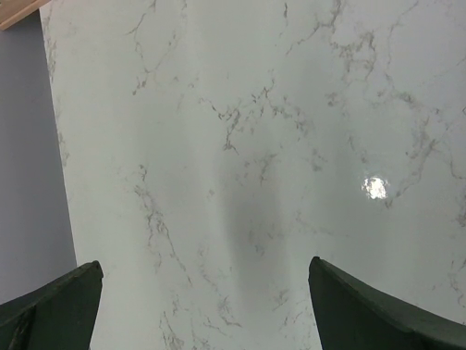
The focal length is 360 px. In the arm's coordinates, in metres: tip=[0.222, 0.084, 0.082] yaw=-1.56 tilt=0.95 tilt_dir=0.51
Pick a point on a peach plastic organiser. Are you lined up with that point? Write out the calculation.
Peach plastic organiser: pixel (0, 14)
Going straight down, the gripper lands at: (275, 246)
Error right in the image: about -0.243 m
Error up in the image: about 0.184 m
Image right, in the arm's axes = (cos(yaw), sin(yaw)) = (cos(-1.56), sin(-1.56)) = (0.011, -1.000)
Image up, in the arm's axes = (-sin(yaw), cos(yaw)) = (1.000, 0.011)
Move = error right * image right + error up * image up = -0.243 * (0.011, -1.000) + 0.184 * (1.000, 0.011) = (0.181, 0.245) m
New position = tip + move = (0.222, 0.084) + (0.181, 0.245) = (0.403, 0.329) m
Distance to move = sqrt(0.181^2 + 0.245^2) = 0.305 m
Lined up (within 0.02 m)? 0.305 >= 0.02, so no
